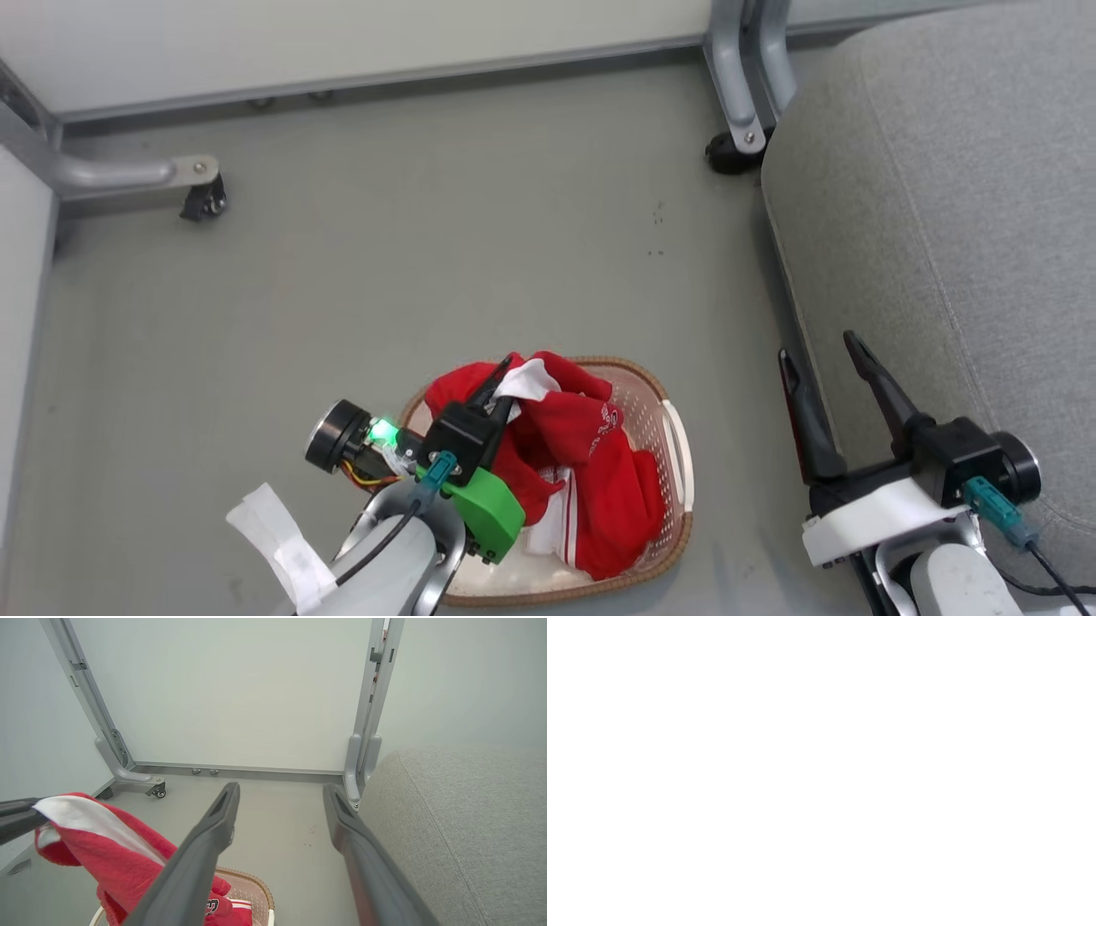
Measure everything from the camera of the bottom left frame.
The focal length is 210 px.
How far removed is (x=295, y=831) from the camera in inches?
26.43

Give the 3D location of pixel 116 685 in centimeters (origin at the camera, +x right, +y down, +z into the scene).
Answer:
(-57.0, -31.5, 74.4)

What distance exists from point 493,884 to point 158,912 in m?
0.297

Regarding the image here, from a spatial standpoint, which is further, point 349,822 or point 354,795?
point 354,795

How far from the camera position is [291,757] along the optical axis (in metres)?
0.807

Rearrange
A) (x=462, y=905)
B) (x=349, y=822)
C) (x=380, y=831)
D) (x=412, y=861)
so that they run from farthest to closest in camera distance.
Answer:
(x=380, y=831), (x=412, y=861), (x=462, y=905), (x=349, y=822)

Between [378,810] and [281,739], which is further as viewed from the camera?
[281,739]

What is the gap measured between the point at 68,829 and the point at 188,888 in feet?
0.548

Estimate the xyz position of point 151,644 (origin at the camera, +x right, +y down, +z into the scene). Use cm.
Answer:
(-38.7, -40.7, 64.9)

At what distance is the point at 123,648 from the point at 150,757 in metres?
0.419

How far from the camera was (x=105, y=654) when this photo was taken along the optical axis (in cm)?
68.7

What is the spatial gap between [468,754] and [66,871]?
1038mm

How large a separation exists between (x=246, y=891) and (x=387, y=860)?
0.418 meters

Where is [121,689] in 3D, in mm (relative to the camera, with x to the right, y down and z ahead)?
(-558, -302, 751)

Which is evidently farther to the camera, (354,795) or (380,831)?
(354,795)

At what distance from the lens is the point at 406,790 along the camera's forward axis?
349 millimetres

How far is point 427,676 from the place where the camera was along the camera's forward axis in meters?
0.589

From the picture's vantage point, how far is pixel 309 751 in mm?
784

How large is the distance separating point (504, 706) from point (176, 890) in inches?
36.53

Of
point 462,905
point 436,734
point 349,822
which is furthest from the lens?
point 436,734

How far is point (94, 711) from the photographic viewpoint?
740 mm

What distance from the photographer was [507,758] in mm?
337

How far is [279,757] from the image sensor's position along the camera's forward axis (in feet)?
2.674
